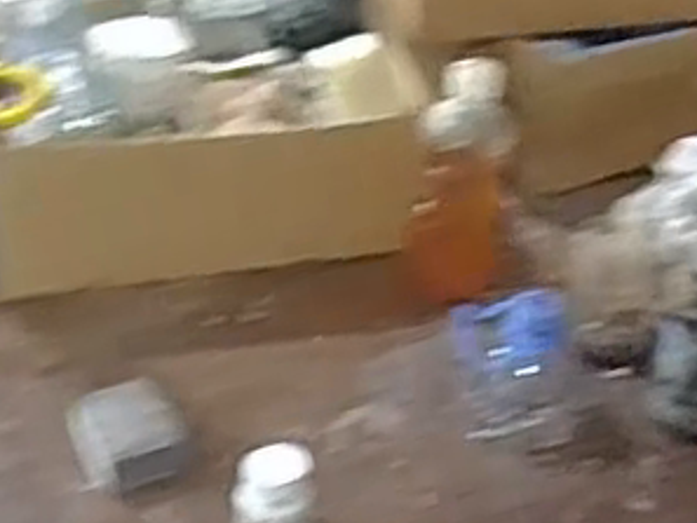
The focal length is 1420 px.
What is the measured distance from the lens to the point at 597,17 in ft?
3.996

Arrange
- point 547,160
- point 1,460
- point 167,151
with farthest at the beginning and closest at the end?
point 547,160
point 167,151
point 1,460

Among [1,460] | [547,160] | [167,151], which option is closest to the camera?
[1,460]

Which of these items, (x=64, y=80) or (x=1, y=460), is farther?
(x=64, y=80)

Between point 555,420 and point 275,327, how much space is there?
8.62 inches

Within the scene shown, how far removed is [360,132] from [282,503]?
289 mm

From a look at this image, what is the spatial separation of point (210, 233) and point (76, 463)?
20.2 centimetres

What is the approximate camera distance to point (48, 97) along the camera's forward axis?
964mm

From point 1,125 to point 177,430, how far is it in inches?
9.57

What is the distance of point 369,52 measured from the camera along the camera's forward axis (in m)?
1.017

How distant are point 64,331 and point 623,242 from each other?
39.7 centimetres

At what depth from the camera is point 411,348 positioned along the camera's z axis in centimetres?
99.6

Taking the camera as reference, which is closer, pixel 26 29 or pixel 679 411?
pixel 679 411

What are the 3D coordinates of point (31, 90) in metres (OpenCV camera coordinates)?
(-0.209, -0.114, 0.970)

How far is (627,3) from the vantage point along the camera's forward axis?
3.952 ft

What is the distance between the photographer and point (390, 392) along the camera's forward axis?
978 millimetres

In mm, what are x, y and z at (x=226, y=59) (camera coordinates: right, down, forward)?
(-96, -161, 1144)

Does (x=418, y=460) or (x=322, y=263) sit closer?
(x=418, y=460)

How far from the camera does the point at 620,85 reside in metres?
1.145

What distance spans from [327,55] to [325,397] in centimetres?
25.0

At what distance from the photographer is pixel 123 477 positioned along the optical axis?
0.867 metres

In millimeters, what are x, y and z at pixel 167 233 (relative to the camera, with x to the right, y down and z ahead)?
(-124, -20, 1001)

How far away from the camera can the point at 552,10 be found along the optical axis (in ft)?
4.034
